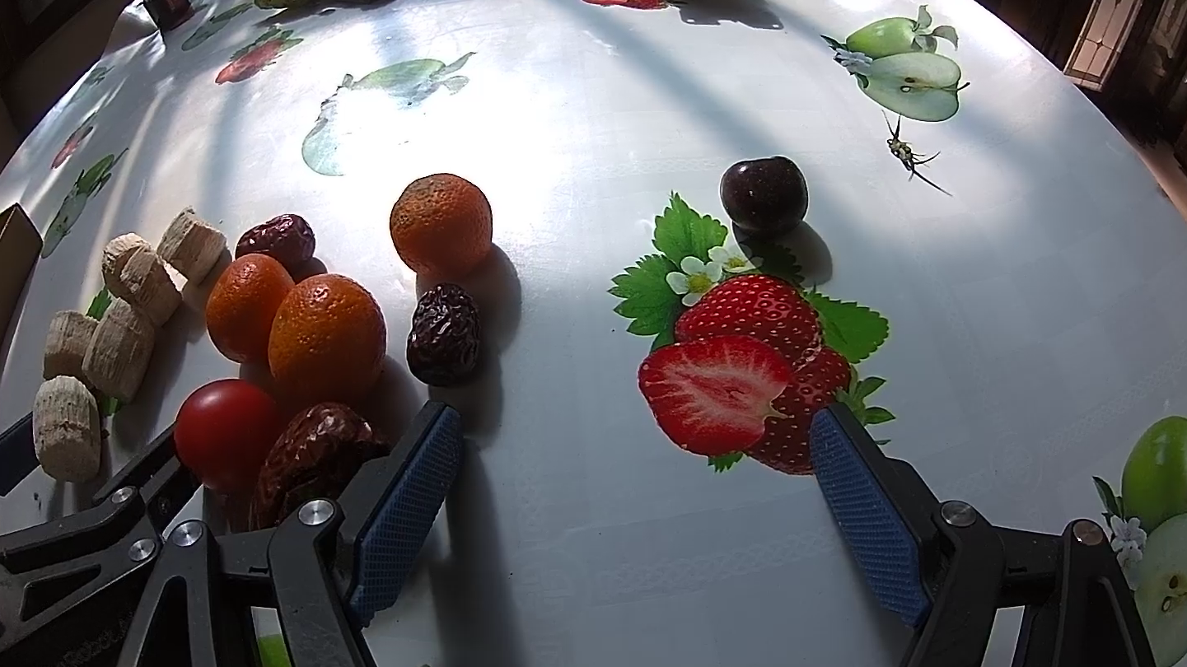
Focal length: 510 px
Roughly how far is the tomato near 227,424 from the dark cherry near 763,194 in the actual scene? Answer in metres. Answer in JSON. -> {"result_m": 0.162}
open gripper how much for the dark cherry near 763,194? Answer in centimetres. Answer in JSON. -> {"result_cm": 2.6}
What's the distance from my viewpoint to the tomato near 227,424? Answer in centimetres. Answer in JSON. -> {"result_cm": 9.3}
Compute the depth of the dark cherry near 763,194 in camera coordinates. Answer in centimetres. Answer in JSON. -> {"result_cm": 14.4}
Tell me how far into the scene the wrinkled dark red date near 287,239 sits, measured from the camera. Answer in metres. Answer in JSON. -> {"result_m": 0.137}
